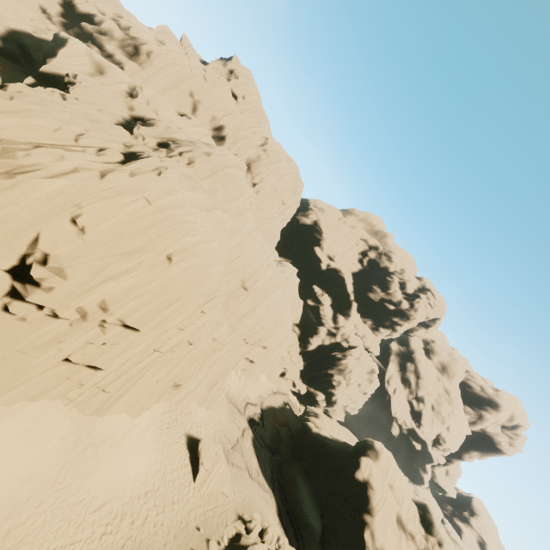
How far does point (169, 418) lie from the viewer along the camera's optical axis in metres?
21.1

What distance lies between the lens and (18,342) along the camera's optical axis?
1065 cm

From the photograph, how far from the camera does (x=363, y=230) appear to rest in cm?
6800

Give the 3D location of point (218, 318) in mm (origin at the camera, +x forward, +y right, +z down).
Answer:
(24453, -5005, 3859)

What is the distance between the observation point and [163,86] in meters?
32.6

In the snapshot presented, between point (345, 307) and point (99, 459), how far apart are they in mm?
50025

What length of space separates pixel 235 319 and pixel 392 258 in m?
49.3

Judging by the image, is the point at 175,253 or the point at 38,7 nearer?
the point at 175,253

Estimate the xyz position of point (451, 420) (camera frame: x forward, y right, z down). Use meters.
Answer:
(65.50, 42.06, 34.69)

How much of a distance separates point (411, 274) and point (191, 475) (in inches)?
2382

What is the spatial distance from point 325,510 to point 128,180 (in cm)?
3656

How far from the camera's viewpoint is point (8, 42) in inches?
1014

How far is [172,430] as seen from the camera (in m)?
20.6

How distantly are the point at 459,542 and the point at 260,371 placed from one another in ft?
176

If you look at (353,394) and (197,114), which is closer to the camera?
(197,114)

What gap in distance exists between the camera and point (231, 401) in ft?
103

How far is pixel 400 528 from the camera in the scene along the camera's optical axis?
87.9ft

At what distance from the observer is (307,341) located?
54000 mm

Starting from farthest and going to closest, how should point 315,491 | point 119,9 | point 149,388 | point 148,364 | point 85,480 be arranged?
point 119,9 → point 315,491 → point 149,388 → point 148,364 → point 85,480

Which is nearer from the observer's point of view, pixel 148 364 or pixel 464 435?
pixel 148 364

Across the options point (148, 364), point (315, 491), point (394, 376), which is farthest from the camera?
point (394, 376)

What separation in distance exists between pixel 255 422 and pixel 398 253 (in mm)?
51077

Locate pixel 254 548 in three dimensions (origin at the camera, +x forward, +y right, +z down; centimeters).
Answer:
(1783, -131, 1774)
